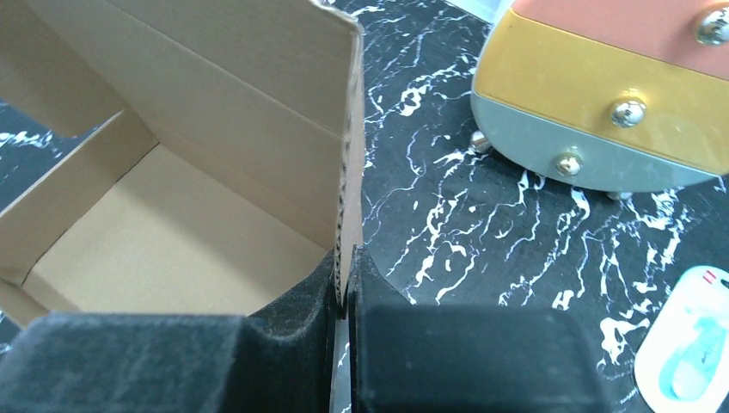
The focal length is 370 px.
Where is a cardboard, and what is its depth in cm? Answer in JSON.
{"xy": [193, 210], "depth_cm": 35.0}
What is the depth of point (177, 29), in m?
0.156
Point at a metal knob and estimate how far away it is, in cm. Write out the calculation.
Location: (628, 109)
Endpoints: (628, 99), (628, 126)
Span in the image = 126 - 99 = 27 px
Physical span ≈ 2.0 cm
Distance from the camera = focal length × physical span / span in the image = 370 × 2.0 / 27 = 27.4 cm
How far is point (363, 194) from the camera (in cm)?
38.7
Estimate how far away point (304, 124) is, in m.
0.160
